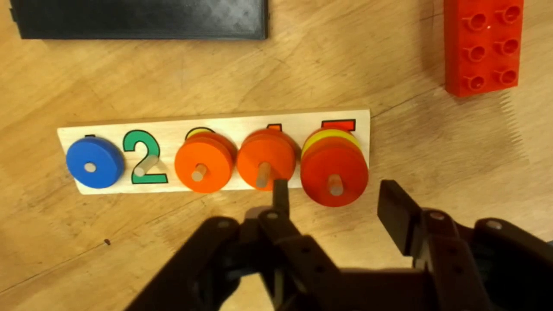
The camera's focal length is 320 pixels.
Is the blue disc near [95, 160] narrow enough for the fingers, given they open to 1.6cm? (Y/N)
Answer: N.
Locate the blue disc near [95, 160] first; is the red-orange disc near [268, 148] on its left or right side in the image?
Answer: Right.
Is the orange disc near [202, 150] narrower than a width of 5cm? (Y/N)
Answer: Y.
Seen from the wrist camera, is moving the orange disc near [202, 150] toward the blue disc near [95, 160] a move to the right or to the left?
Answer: Left.
